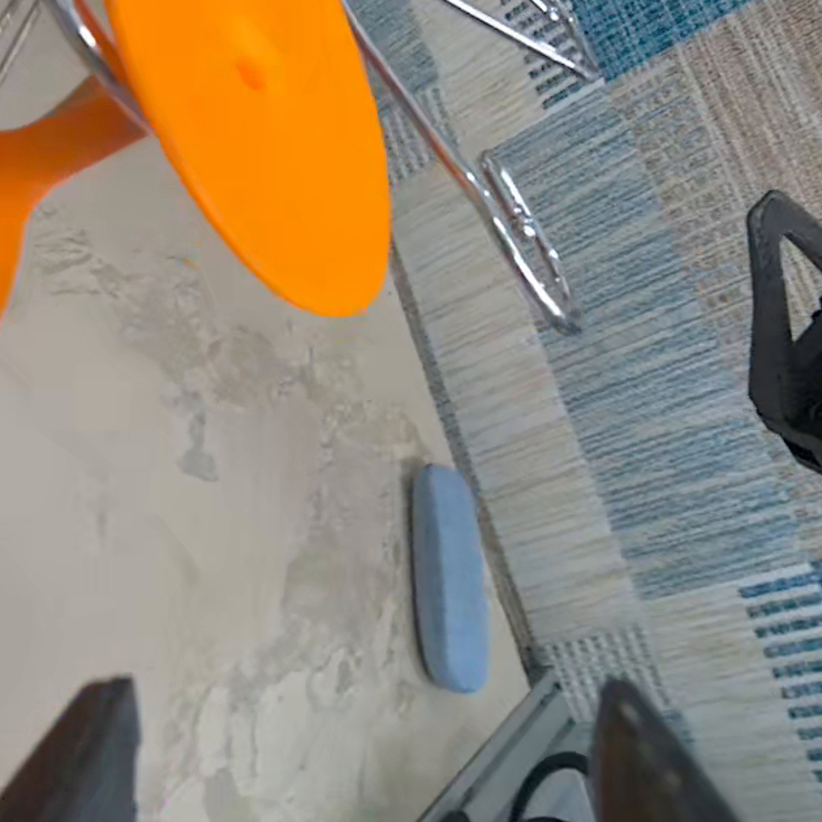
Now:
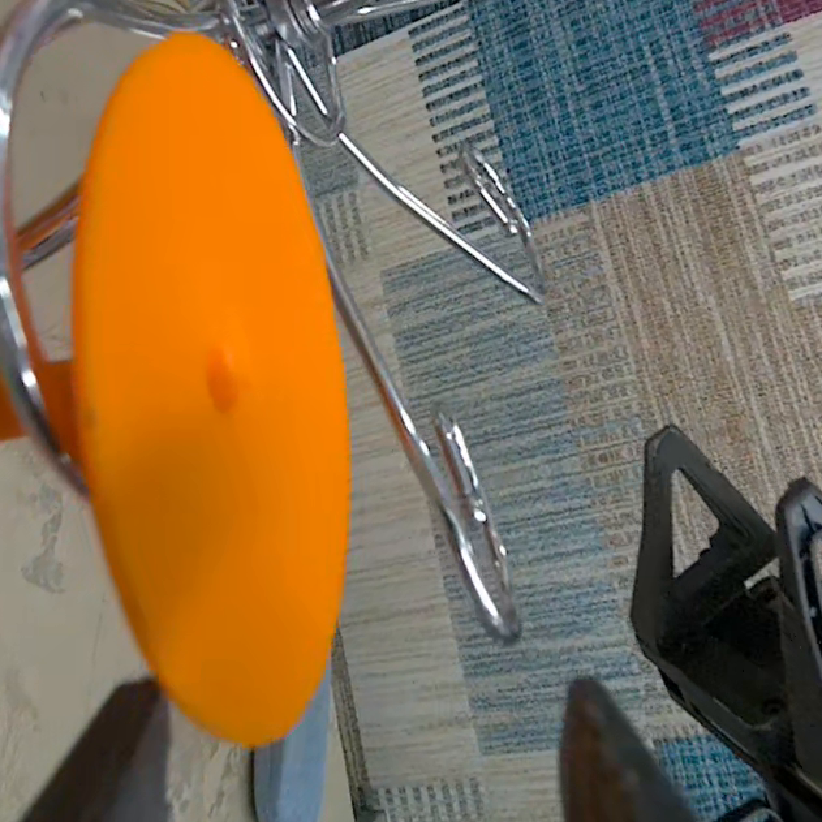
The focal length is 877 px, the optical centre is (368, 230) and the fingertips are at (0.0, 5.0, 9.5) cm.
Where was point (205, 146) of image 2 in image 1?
out of view
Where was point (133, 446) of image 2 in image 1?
[180, 103]
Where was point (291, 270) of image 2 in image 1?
out of view
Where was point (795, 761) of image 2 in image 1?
out of view
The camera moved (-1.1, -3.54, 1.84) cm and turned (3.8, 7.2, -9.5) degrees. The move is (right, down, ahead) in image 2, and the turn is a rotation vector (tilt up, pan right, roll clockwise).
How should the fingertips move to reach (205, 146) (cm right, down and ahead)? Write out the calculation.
Same point in image 1: out of view, so can't triangulate
Depth by eye ≈ 10.4 cm
Right of the camera = (x − centre x) × depth ÷ focal length = (205 − 368) × 10.4 ÷ 877 = -1.9 cm
Down from the camera = (y − centre y) × depth ÷ focal length = (146 − 230) × 10.4 ÷ 877 = -1.0 cm
Offset = (right, down, depth) − fingertips = (-1.9, -1.0, 10.4) − (0.0, 5.0, 9.5) = (-1.9, -6.0, 0.9) cm
If I closed now, would that point be between the fingertips? no
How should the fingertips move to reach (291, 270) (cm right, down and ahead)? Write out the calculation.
Same point in image 1: out of view, so can't triangulate
Depth by eye ≈ 12.7 cm
Right of the camera = (x − centre x) × depth ÷ focal length = (291 − 368) × 12.7 ÷ 877 = -1.1 cm
Down from the camera = (y − centre y) × depth ÷ focal length = (270 − 230) × 12.7 ÷ 877 = 0.6 cm
Offset = (right, down, depth) − fingertips = (-1.1, 0.6, 12.7) − (0.0, 5.0, 9.5) = (-1.1, -4.4, 3.2) cm
If I closed now, would that point be between the fingertips? no
